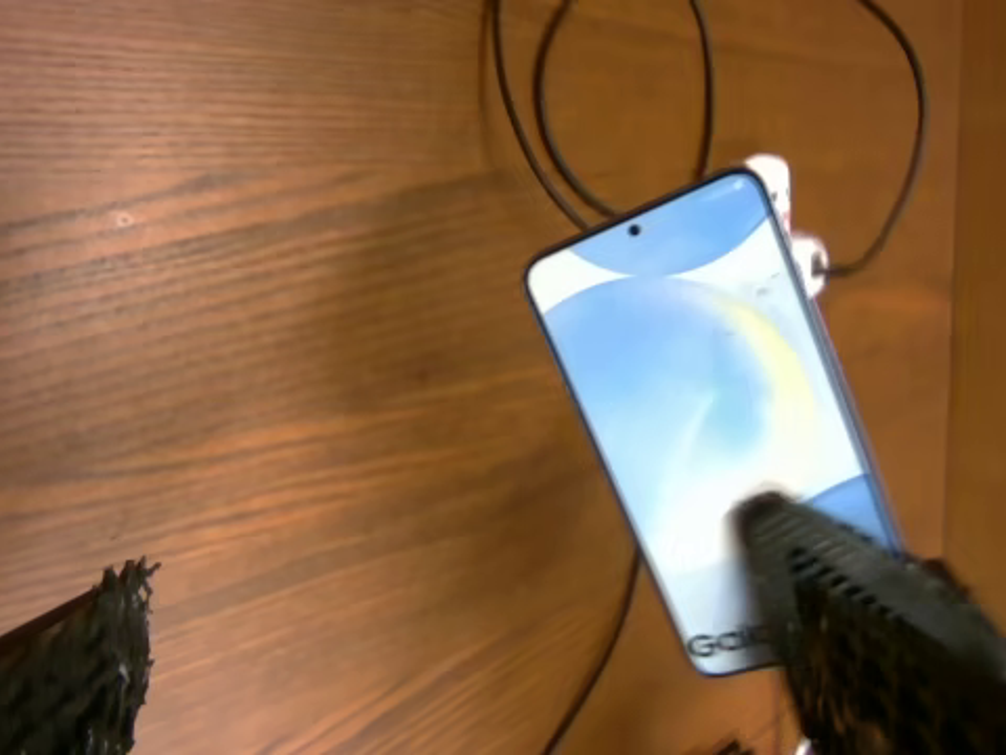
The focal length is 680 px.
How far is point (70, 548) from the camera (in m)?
0.290
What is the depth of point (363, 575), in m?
0.372
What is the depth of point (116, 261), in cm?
28.9
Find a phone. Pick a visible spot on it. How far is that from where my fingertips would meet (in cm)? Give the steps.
Where the fingertips would meet: pixel (472, 620), depth ~ 9.5 cm
Phone: pixel (675, 311), depth ~ 19.8 cm
Ahead = object depth - fingertip depth = 19.8 - 9.5 = 10.3 cm
Right of the fingertips ~ 5.8 cm
Down from the fingertips ~ -5.3 cm
Straight-line distance = sqrt(ahead**2 + right**2 + down**2) = sqrt(10.3**2 + 5.8**2 + (-5.3)**2) = 13.0 cm
